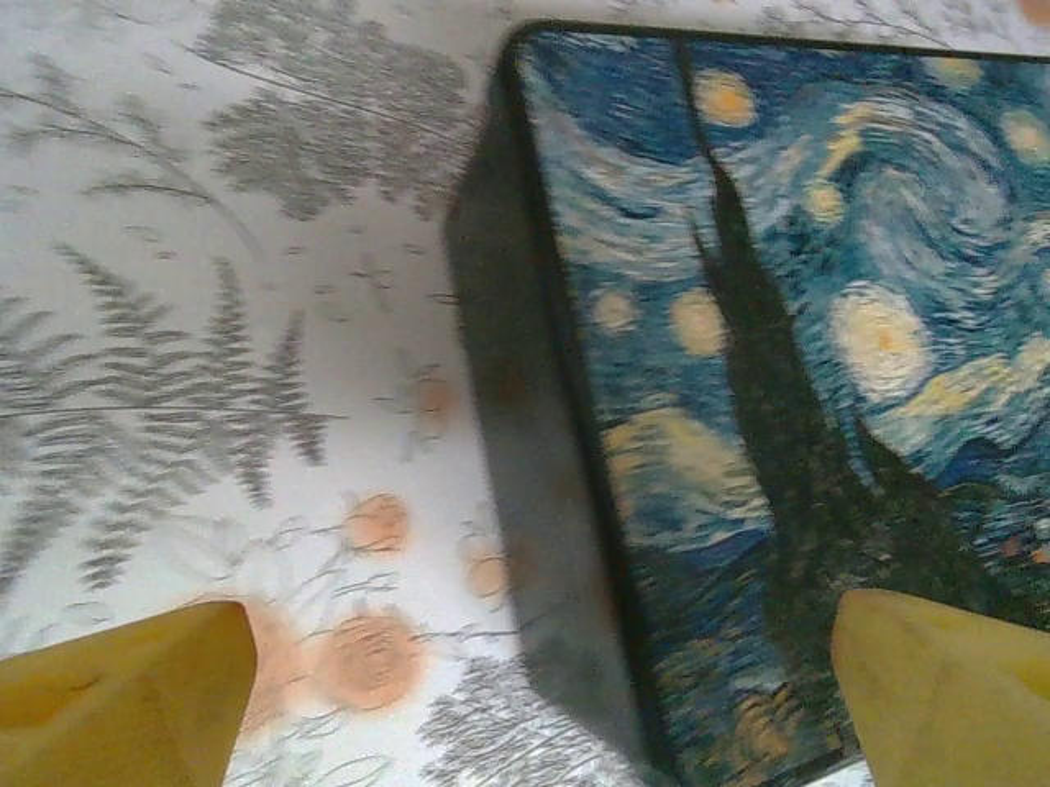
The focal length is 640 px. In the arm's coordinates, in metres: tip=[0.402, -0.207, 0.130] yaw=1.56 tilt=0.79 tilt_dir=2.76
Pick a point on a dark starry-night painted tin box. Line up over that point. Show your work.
Dark starry-night painted tin box: at (748, 261)
Spot straight below the gripper: (417, 601)
Gap right in the image ≈ 0.062 m
Gap up in the image ≈ 0.080 m
Image right, in the arm's axes = (cos(yaw), sin(yaw)) = (cos(1.56), sin(1.56)) = (0.011, 1.000)
Image up, in the arm's axes = (-sin(yaw), cos(yaw)) = (-1.000, 0.011)
Move = gap right × image right + gap up × image up = 0.062 × (0.011, 1.000) + 0.080 × (-1.000, 0.011) = (-0.079, 0.063) m
Goal = tip + move = (0.402, -0.207) + (-0.079, 0.063) = (0.323, -0.144) m
Length of the move = √((-0.079)² + 0.063²) = 0.101 m
Lined up to begin with (within 0.02 m)? 0.101 ≥ 0.02, so no
